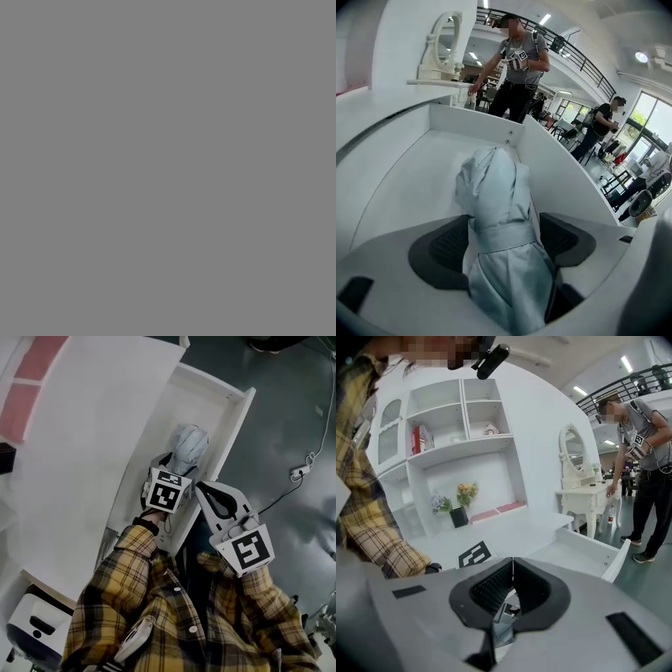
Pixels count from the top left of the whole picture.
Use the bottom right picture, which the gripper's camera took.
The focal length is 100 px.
<question>Work out how far the spot at 575,573 is from the camera's viewpoint. Answer in a sentence.</question>
<answer>The depth of the spot at 575,573 is 54 millimeters.</answer>
<question>Tell me the distance from the viewpoint to the spot at 556,502. Answer in a sentence.</question>
<answer>Along the camera's viewing axis, the spot at 556,502 is 1064 millimeters out.</answer>
<question>Less than 1300 millimeters from the camera: is that where the spot at 470,497 is?</question>
<answer>yes</answer>
